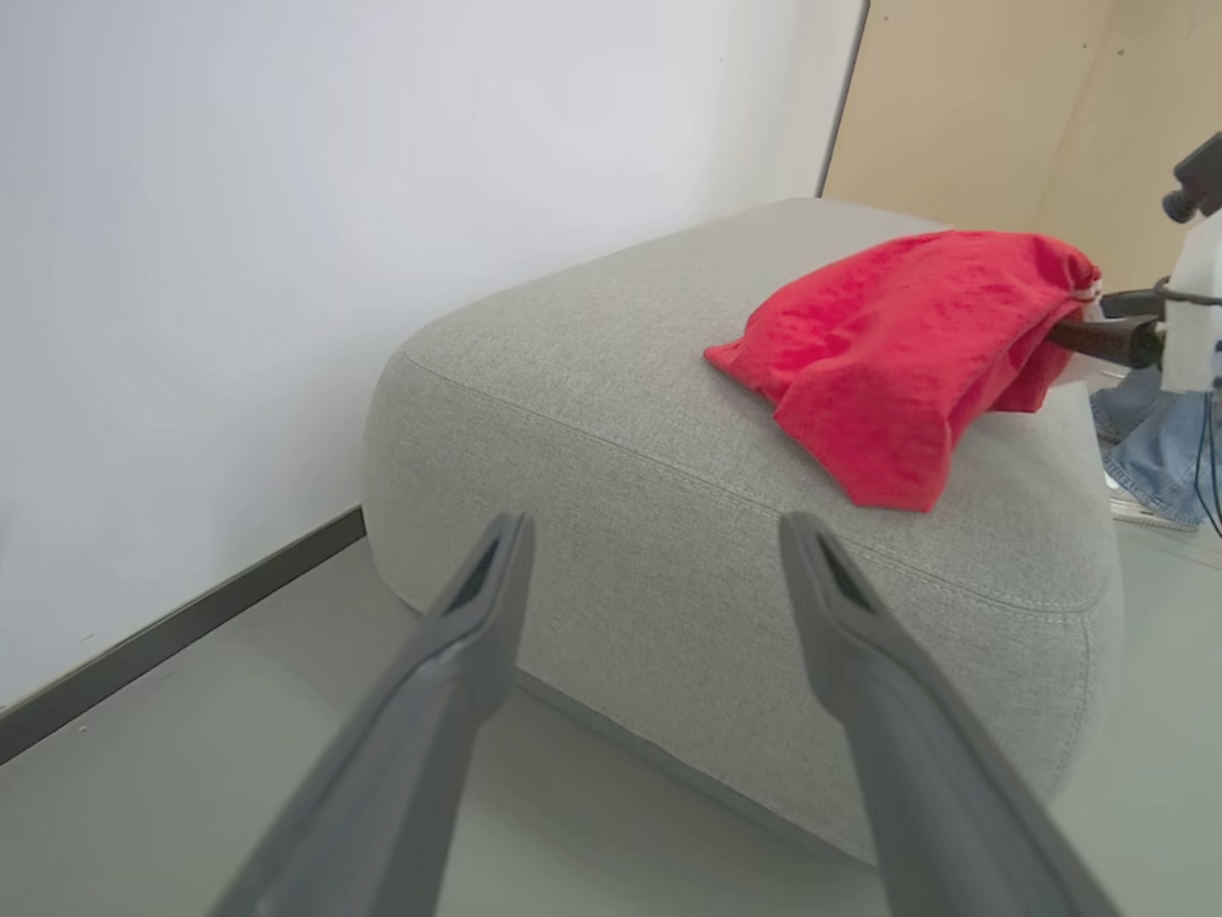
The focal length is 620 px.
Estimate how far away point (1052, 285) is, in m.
0.37
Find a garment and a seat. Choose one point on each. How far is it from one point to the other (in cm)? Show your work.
Garment: pixel (913, 343), depth ≈ 35.4 cm
Seat: pixel (620, 447), depth ≈ 40.7 cm
Difference in the image plane ≈ 18.2 cm
Depth difference = 40.7 - 35.4 = 5.3 cm
Straight-line distance = √(difference in the image plane² + depth difference²) = √(18.2² + 5.3²) = 19.0 cm
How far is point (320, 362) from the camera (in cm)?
65.3
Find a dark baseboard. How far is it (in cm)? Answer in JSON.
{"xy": [149, 648], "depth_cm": 59.3}
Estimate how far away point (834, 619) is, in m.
0.08
